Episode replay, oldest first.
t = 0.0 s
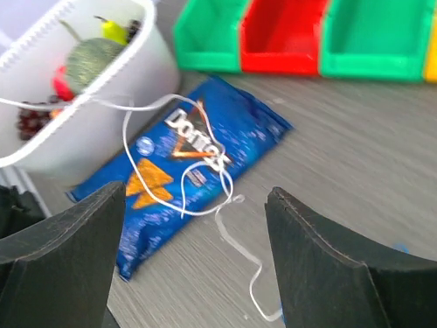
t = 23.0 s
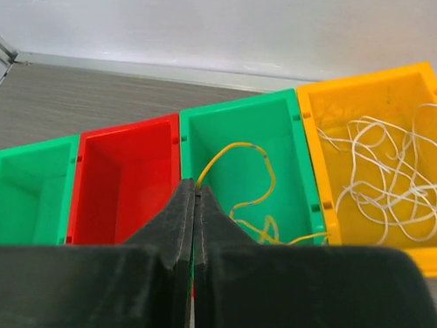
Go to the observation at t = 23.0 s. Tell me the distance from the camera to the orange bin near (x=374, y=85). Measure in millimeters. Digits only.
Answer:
321
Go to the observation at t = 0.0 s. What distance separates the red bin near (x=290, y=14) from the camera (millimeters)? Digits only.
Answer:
568
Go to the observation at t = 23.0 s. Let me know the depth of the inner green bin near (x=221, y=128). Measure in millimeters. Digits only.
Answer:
366
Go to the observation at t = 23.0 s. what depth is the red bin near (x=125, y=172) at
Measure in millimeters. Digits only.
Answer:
434
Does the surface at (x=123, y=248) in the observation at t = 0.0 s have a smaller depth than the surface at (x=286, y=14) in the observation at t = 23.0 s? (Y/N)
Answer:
N
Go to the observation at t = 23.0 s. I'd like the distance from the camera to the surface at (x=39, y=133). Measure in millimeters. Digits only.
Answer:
510
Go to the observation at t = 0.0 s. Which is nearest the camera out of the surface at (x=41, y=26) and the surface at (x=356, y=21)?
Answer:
surface at (x=356, y=21)
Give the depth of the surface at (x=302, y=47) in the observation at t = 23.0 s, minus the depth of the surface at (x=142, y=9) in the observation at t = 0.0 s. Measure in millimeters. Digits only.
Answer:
-132
